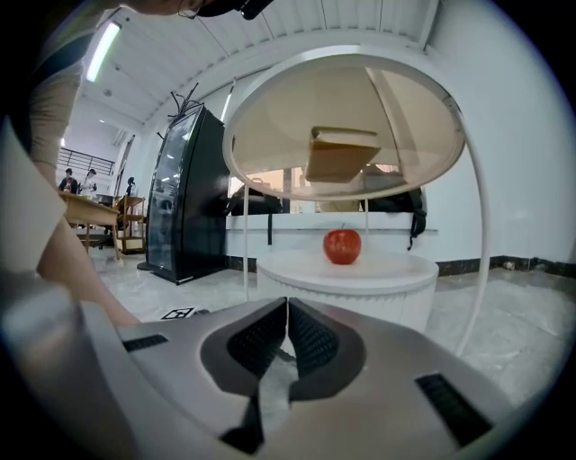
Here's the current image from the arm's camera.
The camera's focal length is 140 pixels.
Input: Distance of the surface at <390, 144> from the lens? Tell me briefly.
Output: It's roughly 0.27 metres from the lens.
Input: What's the as-the-crow-flies distance from the surface at <283, 245> to the surface at <226, 219>? Tell me briefly.
Output: That's roughly 0.48 metres.
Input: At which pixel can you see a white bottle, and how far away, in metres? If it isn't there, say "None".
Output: None
